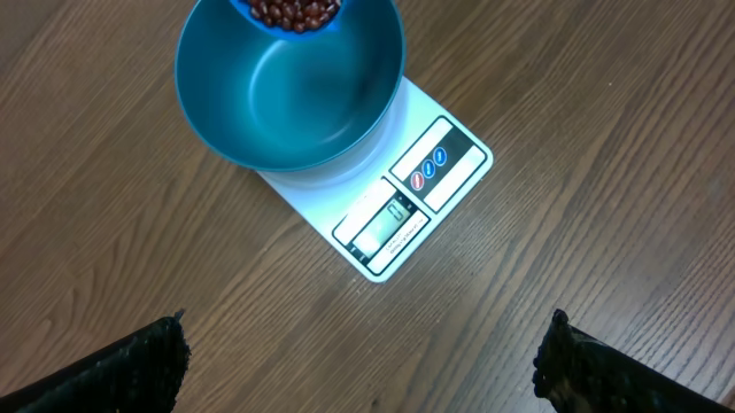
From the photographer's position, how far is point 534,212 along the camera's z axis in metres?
0.323

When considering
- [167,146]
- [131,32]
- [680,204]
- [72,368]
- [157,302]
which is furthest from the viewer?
[131,32]

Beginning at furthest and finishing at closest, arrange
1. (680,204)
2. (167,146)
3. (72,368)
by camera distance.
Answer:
(167,146) → (680,204) → (72,368)

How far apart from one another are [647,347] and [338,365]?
0.253m

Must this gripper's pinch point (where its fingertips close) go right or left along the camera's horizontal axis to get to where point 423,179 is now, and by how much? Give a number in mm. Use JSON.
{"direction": "right", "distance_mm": 47}

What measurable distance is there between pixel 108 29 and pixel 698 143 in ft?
1.950

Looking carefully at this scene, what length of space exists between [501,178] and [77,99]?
1.470 ft

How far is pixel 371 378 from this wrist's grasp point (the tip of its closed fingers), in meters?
0.250

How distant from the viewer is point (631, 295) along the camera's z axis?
0.996ft

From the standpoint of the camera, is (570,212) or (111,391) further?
(570,212)

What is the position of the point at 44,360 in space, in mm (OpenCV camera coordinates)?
(-315, 149, 358)

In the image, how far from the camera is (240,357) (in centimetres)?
33.5

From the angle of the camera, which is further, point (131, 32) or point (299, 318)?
point (131, 32)

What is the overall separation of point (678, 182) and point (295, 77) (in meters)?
0.340

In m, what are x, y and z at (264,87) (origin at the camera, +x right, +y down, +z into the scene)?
(-0.093, -0.107, 0.331)

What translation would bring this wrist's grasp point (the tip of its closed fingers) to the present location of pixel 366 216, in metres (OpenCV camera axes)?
(-0.001, -0.026, 0.225)

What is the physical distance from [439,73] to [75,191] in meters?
0.388

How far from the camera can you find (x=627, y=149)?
321 millimetres

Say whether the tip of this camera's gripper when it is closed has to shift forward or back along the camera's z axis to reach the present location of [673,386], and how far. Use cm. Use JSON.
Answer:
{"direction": "back", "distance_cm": 3.2}

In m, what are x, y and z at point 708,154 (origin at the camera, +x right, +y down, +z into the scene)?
(0.286, -0.045, 0.312)

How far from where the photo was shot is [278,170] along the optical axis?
24.7 centimetres

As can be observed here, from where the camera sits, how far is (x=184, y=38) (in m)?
0.272

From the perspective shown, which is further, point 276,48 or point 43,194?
point 43,194

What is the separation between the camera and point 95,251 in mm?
369

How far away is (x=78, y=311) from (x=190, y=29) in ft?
0.959

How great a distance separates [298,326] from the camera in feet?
1.092

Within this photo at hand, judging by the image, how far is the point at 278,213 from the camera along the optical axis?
1.151ft
